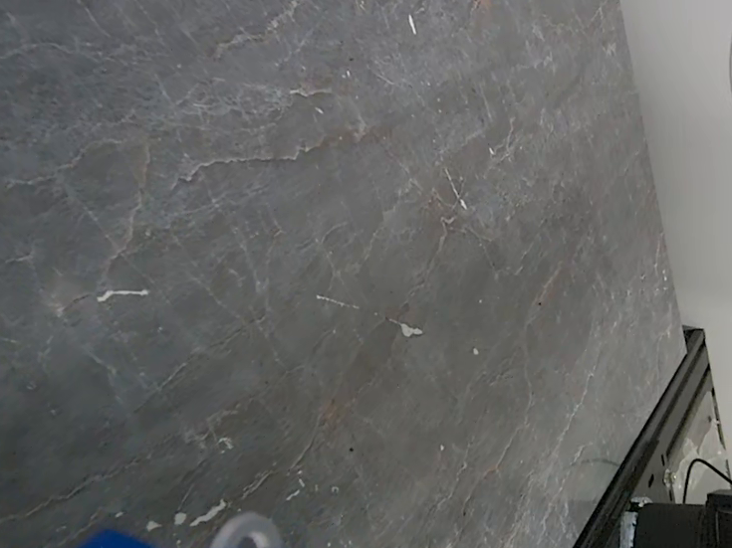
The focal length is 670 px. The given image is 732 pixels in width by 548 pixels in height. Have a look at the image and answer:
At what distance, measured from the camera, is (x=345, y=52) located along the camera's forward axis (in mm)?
327

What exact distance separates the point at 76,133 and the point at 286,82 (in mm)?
89

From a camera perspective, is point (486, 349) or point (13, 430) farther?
point (486, 349)

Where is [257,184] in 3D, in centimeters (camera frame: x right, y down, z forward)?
(-3.7, -3.1, 28.2)

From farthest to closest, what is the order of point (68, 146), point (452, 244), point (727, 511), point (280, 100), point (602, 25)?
point (602, 25) > point (727, 511) > point (452, 244) > point (280, 100) > point (68, 146)

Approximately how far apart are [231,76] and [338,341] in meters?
0.104

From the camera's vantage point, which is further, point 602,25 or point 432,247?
point 602,25

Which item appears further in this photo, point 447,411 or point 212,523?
point 447,411

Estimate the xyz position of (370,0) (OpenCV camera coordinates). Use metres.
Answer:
(0.007, -0.122, 0.345)

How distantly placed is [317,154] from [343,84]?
0.038 m

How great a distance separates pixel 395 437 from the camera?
316mm

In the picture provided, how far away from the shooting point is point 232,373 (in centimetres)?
26.1

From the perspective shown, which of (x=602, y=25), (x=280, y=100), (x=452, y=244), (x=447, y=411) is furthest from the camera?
(x=602, y=25)

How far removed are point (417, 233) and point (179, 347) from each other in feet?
0.455

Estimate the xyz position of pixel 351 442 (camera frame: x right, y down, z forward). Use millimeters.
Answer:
(-4, 69, 296)

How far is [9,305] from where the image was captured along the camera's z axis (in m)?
0.217

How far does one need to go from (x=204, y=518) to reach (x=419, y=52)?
0.783ft

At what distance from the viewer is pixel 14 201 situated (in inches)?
8.75

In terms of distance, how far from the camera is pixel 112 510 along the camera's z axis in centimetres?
22.6

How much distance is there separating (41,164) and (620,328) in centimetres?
42.2

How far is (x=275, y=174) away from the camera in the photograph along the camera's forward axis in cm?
28.8

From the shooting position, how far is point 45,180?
0.751ft

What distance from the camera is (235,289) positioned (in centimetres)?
26.7
